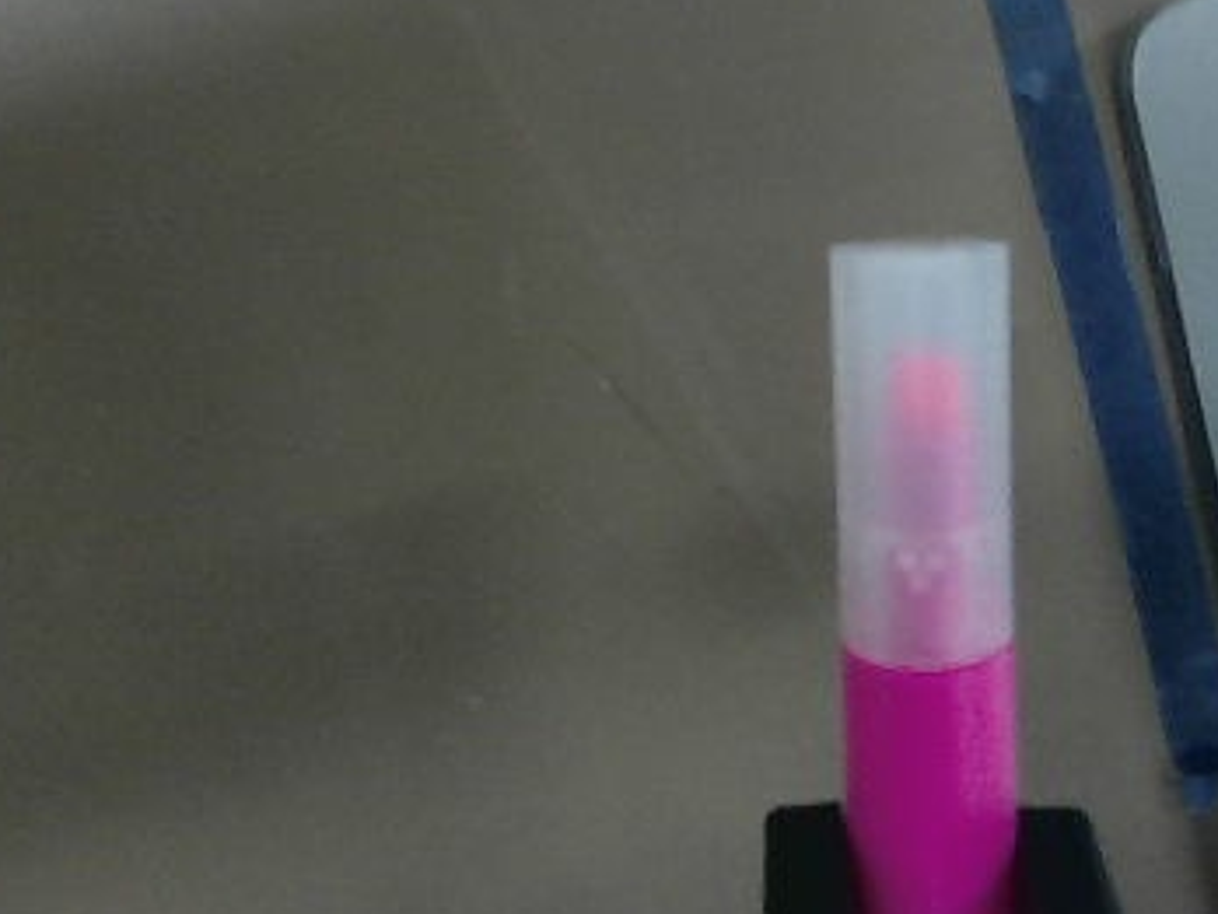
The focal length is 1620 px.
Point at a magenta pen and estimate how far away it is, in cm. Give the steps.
Location: (918, 309)
Edge pixels: (843, 702), (1011, 699)
Size in the image = sqrt((1011 - 843)^2 + (702 - 699)^2) = 168 px
Real size: about 1.5 cm
Distance = focal length * real size / size in the image = 1620 * 1.5 / 168 = 14.5 cm
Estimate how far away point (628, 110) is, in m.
0.203
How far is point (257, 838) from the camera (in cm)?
21.1
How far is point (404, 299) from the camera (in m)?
0.203
